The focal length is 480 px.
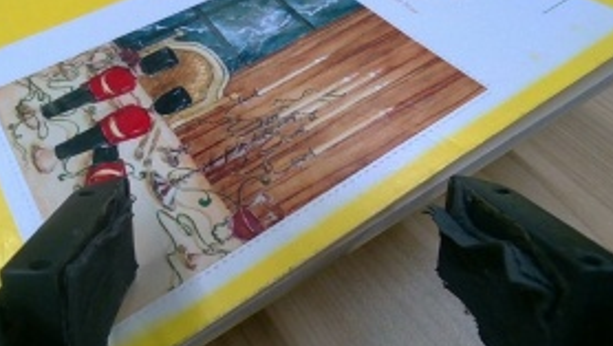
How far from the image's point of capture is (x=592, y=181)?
0.628 feet

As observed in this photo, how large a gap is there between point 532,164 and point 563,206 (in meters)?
0.02

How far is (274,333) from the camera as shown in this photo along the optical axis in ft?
0.49

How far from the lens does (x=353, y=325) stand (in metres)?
0.15

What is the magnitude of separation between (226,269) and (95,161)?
4.2 centimetres

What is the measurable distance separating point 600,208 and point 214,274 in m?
0.15

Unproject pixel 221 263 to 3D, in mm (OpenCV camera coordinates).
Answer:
(-19, 20, 104)

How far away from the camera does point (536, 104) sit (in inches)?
4.97

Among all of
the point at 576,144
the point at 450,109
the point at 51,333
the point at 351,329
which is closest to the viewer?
the point at 51,333

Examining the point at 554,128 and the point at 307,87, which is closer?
the point at 307,87

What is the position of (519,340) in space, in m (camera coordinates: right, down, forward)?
(0.032, 0.025, 0.077)

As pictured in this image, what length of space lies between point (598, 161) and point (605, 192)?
1.4 cm

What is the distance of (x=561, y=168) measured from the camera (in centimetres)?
19.3

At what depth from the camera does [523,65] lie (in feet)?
0.44

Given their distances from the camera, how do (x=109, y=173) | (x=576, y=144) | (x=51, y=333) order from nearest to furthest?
1. (x=51, y=333)
2. (x=109, y=173)
3. (x=576, y=144)

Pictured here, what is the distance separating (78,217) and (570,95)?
0.12 metres

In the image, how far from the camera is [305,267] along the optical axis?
11.0cm

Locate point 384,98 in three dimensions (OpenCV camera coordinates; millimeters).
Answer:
(20, -20, 129)

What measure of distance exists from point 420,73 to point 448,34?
0.71 inches

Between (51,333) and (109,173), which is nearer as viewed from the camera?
(51,333)

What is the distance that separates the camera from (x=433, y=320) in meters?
0.16

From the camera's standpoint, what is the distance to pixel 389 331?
0.15 meters
